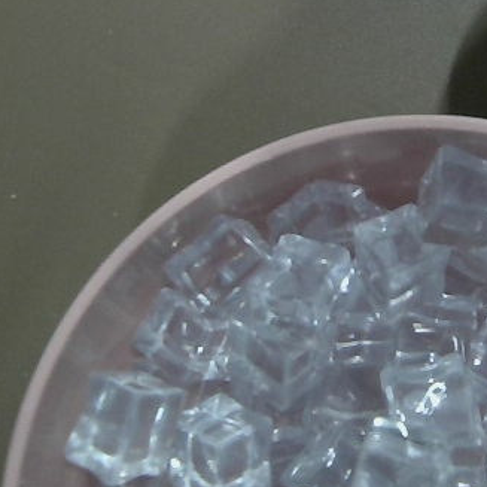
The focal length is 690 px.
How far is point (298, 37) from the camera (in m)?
0.266
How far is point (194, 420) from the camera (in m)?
0.191
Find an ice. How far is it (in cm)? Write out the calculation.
Location: (121, 438)
Opposite edges: (104, 484), (146, 374)
Size in pixels = sqrt((146 - 104)**2 + (484 - 374)**2) = 118 px
True size ~ 3.2 cm
Distance = focal length * true size / size in pixels = 690 * 3.2 / 118 = 18.7 cm
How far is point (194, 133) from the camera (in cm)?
26.4
